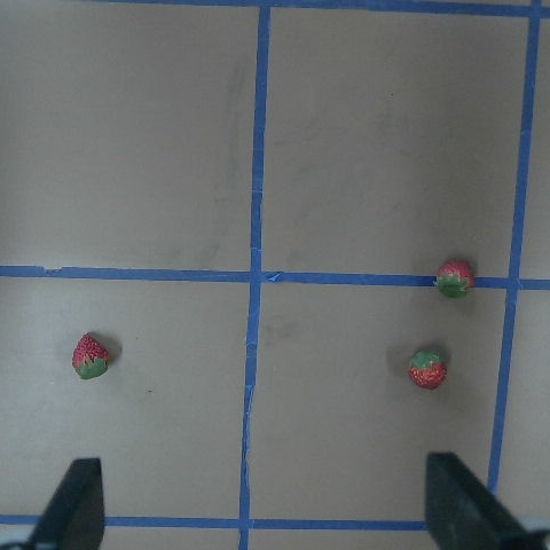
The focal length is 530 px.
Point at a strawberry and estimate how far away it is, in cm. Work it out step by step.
Pixel: (89, 356)
Opposite edges: (76, 346), (103, 372)
Apparent span = √((103 − 76)² + (372 − 346)²) = 37 px
Physical span ≈ 3.3 cm
Depth = focal length × physical span / apparent span = 530 × 3.3 / 37 = 47.3 cm
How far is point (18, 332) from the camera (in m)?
0.480
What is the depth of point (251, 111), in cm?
46.2
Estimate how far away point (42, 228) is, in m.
0.470
